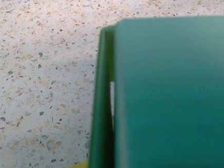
Prompt: Determine whether the spot at pixel (x=54, y=5) is positioned at a distance of less than 94 mm from the camera. True or false?
Response: False

Prompt: I'd like the distance from the camera to the spot at pixel (x=76, y=95).
Response: The spot at pixel (x=76, y=95) sits about 143 mm away.

Prompt: which is deeper the spot at pixel (x=36, y=44) or the spot at pixel (x=58, y=138)
Response: My answer is the spot at pixel (x=36, y=44).

Prompt: What is the direct line distance between the spot at pixel (x=58, y=138) and the spot at pixel (x=6, y=103)?
Response: 47 mm

Prompt: Estimate depth: the spot at pixel (x=6, y=103).
Response: I'd estimate 140 mm.

Prompt: At what distance from the camera does the spot at pixel (x=53, y=143) appear?
Response: 124 mm, roughly.

